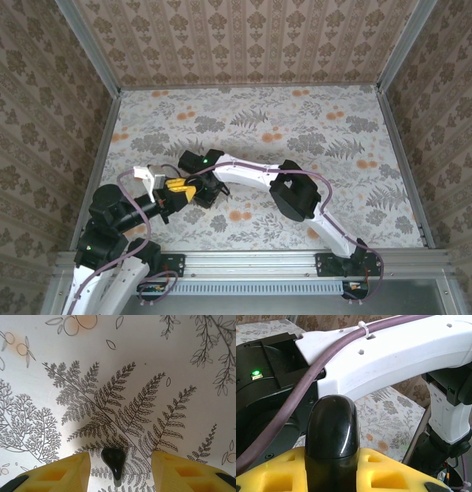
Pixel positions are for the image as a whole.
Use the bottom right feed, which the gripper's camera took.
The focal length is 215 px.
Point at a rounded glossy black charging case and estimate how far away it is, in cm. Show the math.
Location: (332, 436)
Opposite edges: (305, 453), (359, 453)
Size in the image = 359 − 305 = 54 px
Real size ≈ 1.9 cm
Depth = focal length × real size ÷ size in the image = 215 × 1.9 ÷ 54 = 7.6 cm
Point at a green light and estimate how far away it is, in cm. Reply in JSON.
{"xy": [256, 374], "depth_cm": 14.8}
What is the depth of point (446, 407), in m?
0.341
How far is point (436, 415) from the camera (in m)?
0.403
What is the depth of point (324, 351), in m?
0.156
